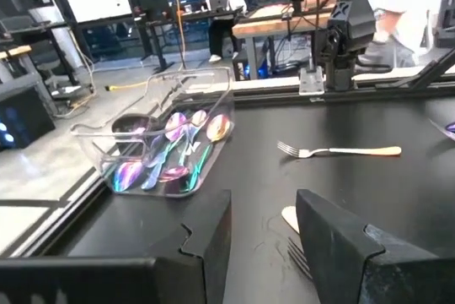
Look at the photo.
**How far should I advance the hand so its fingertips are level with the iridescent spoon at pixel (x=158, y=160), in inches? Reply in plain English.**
The approach-axis offset between the TCP and the iridescent spoon at pixel (x=158, y=160) is 9.5 inches.

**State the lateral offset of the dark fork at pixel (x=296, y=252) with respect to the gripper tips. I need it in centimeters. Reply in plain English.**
Measured left/right from the fingertips, the dark fork at pixel (x=296, y=252) sits 4.5 centimeters to the right.

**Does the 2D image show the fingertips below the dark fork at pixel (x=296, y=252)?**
No.

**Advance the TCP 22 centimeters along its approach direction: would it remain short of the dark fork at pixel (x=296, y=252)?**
No

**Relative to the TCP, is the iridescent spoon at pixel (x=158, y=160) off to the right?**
No

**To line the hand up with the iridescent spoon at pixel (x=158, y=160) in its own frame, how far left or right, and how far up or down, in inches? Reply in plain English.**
The in-plane displacement from the gripper axis to the iridescent spoon at pixel (x=158, y=160) amounts to 4.7 inches to the left and 3.0 inches down.

